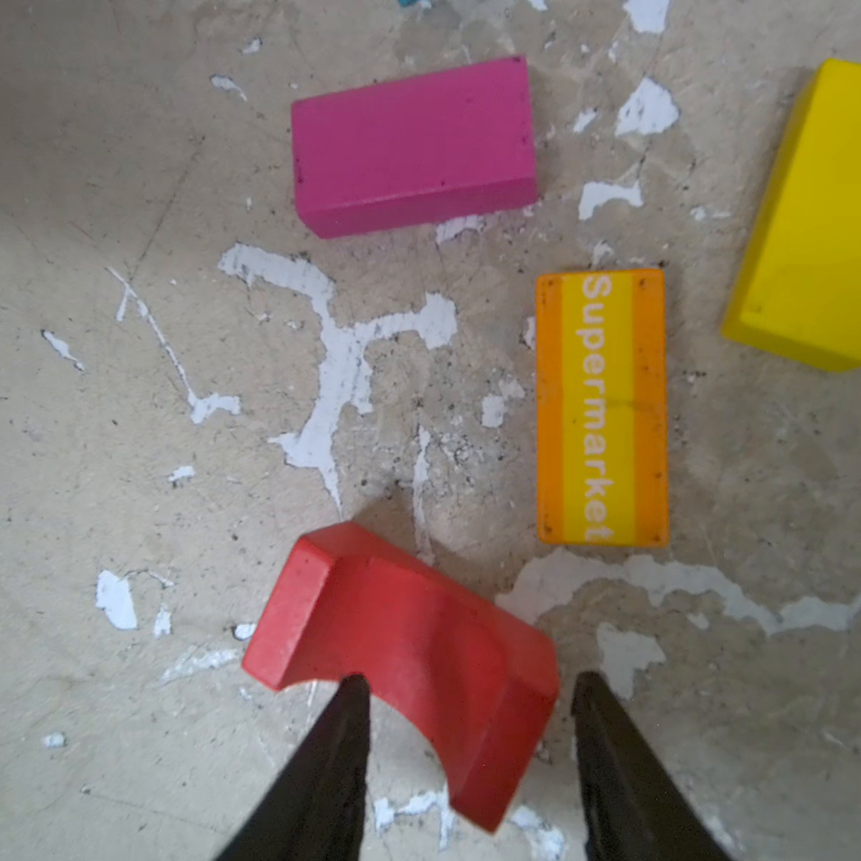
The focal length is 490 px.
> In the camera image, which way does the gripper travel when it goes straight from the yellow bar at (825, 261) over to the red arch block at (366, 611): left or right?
left
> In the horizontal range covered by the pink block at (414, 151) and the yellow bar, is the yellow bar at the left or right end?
right
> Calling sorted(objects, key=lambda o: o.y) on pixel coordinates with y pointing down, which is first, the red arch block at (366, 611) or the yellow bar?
the yellow bar
